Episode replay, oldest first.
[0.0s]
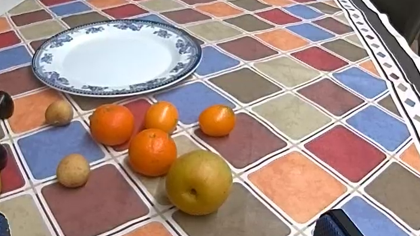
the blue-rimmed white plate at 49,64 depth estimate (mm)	452
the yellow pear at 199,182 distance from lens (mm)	250
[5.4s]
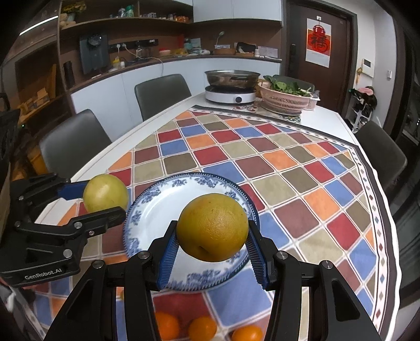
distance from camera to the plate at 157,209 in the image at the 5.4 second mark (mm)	269
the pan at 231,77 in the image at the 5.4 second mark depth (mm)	554
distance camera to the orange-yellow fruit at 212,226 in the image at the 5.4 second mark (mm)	91
